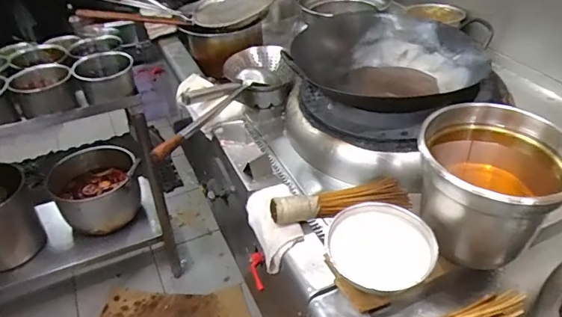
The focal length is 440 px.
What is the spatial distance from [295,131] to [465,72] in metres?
0.426

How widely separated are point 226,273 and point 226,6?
99.6 cm

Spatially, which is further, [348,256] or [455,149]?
[455,149]

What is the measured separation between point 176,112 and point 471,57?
1146mm

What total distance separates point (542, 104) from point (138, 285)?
1.446 m

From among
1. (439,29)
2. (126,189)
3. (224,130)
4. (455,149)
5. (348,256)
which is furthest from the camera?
(126,189)

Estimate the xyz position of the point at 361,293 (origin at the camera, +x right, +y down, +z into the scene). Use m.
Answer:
(0.125, 0.210, 0.689)

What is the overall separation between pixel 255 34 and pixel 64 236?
1023 mm

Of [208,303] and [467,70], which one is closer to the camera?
[467,70]

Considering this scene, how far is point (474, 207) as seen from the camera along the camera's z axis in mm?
674

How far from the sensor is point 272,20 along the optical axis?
5.392 ft

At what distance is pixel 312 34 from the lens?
1.038m

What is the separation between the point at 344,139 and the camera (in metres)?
0.947

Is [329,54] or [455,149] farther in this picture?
[329,54]

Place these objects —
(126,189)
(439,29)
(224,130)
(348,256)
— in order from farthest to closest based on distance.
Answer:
(126,189), (439,29), (224,130), (348,256)

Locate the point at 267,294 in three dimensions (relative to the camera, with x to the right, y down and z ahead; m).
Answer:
(-0.040, 0.394, 1.279)

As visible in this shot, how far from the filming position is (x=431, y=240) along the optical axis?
0.687 m

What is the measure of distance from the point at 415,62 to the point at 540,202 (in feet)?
1.937

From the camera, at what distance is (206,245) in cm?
183.8

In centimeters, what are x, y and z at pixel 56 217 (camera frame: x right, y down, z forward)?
(-80.4, 21.3, 158.3)

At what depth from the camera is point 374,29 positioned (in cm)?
115.7

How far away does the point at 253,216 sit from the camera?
895 millimetres

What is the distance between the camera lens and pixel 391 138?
0.930m
